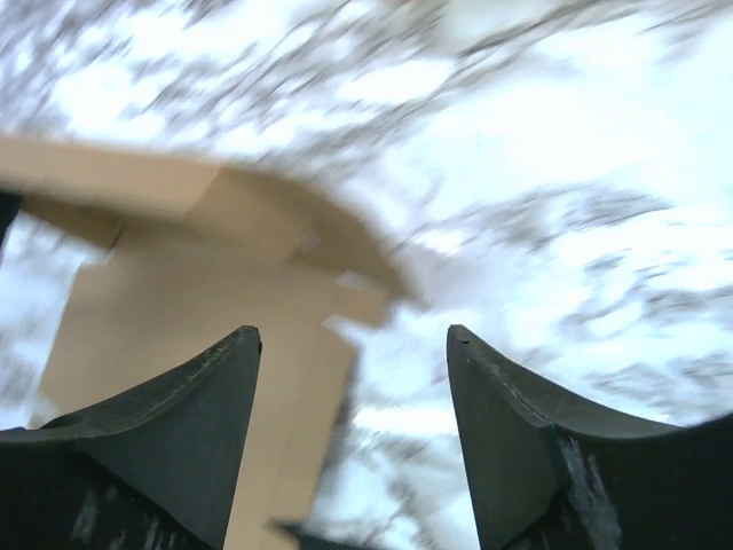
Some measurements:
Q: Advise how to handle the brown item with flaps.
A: Grip it gently so that its thin flaps don't bend or tear.
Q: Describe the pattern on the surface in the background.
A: It has a marble-like pattern of grey veins on white.
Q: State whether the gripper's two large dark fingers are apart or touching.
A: Apart
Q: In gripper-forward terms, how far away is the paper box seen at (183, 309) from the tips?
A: 11.2 centimeters.
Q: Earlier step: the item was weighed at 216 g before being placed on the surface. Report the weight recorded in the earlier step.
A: 216 g
